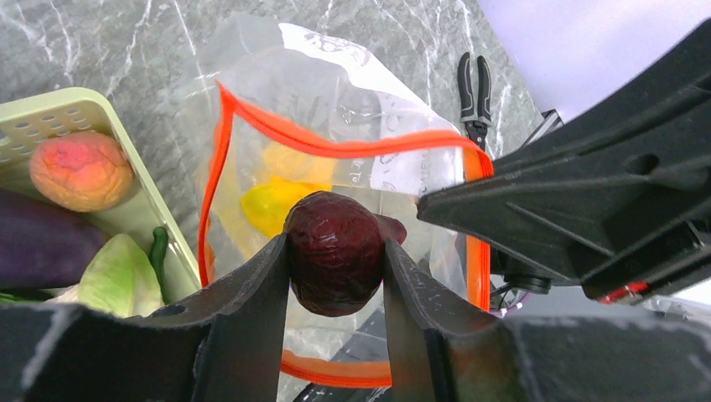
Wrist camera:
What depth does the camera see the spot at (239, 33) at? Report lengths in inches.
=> Roughly 14.8 in.
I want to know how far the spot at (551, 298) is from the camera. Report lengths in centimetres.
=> Maybe 55.6 cm.
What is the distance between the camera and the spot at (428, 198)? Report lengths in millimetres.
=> About 154 mm.
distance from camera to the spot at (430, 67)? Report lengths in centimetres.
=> It's roughly 49.1 cm from the lens.
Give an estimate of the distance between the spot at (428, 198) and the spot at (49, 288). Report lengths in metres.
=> Just about 0.290 m.
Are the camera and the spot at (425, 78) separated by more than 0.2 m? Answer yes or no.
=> yes
